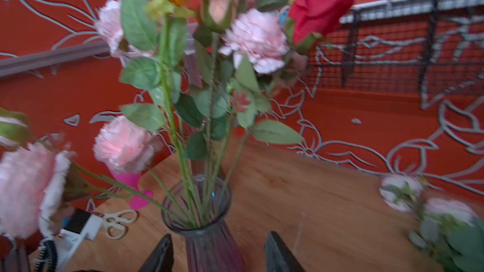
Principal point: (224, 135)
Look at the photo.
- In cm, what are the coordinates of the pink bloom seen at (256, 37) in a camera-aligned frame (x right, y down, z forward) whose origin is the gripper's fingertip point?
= (3.6, -13.8, 9.3)
